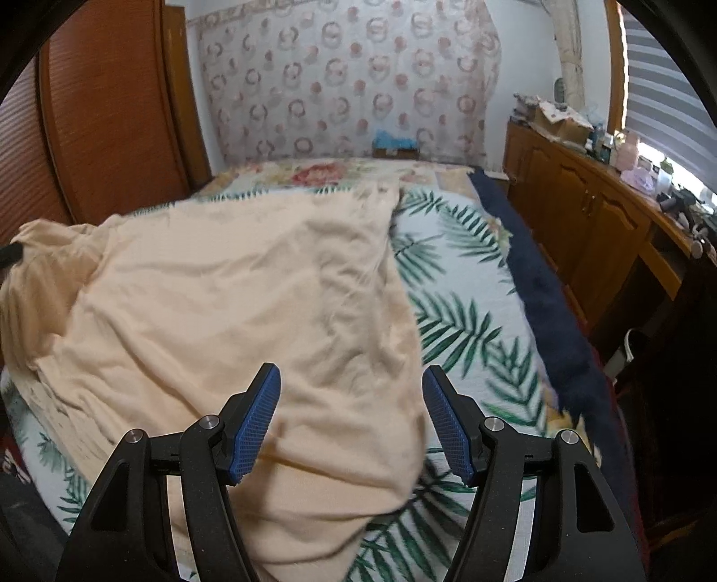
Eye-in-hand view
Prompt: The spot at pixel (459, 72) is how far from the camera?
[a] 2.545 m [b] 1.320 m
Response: b

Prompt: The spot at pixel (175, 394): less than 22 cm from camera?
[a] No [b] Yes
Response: b

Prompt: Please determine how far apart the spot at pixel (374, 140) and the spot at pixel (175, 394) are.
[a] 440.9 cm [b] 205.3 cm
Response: b

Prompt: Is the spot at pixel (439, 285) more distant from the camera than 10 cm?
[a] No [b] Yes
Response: b

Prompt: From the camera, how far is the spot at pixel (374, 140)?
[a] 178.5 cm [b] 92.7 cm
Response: a

